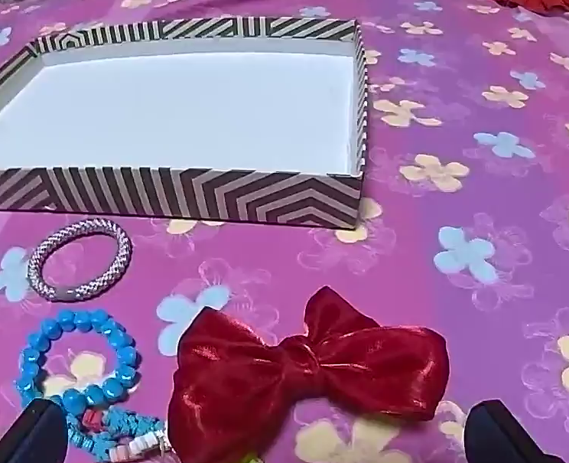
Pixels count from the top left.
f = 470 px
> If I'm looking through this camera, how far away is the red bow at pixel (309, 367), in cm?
Roughly 17.4 cm
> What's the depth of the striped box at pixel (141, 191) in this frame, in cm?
Roughly 25.2 cm
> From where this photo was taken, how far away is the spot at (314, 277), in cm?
Roughly 23.5 cm
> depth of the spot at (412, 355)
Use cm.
Roughly 17.3 cm
